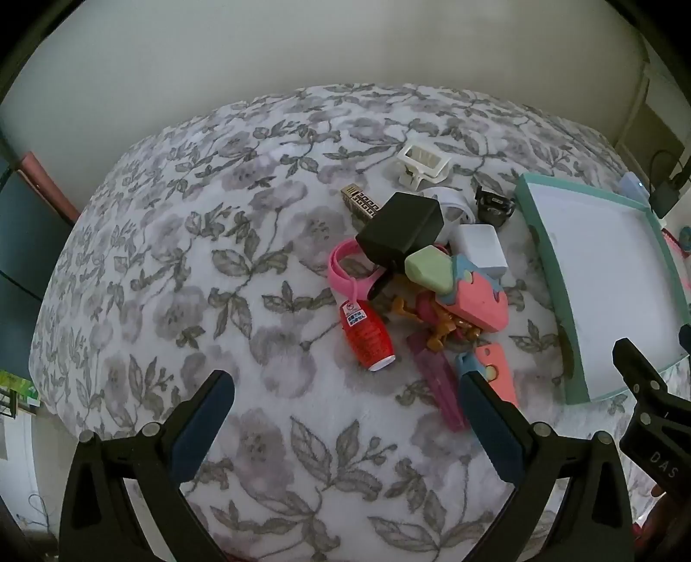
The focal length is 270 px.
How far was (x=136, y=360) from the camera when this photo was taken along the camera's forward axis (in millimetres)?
215

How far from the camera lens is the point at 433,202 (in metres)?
0.16

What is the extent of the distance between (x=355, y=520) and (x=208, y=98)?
766 mm

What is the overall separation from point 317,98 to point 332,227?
1.022ft

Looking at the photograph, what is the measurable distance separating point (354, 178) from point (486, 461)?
0.29 m

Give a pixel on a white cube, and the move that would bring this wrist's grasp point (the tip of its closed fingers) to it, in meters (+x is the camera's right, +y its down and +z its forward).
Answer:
(482, 249), offset (0.109, -0.072, 0.056)

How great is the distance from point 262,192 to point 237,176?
0.177 feet

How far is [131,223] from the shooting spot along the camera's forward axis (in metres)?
0.31

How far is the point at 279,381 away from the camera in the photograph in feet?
0.63

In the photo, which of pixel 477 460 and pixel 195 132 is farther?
pixel 195 132

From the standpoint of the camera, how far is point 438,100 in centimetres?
32.9

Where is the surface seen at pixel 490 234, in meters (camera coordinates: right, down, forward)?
(0.121, -0.051, 0.191)

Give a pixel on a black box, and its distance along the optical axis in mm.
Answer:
(404, 226), 162 mm

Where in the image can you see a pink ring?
[345,269]

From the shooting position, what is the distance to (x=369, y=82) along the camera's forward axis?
37.8 centimetres

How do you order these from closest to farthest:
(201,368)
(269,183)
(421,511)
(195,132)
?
1. (421,511)
2. (201,368)
3. (269,183)
4. (195,132)

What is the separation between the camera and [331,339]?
0.20m

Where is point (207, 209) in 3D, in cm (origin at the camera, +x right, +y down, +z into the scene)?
(-16.8, -10.8, 28.2)

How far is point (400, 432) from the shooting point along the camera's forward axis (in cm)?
16.7

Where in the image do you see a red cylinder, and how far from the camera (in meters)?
(368, 339), 0.177 meters

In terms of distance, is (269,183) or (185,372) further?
(269,183)
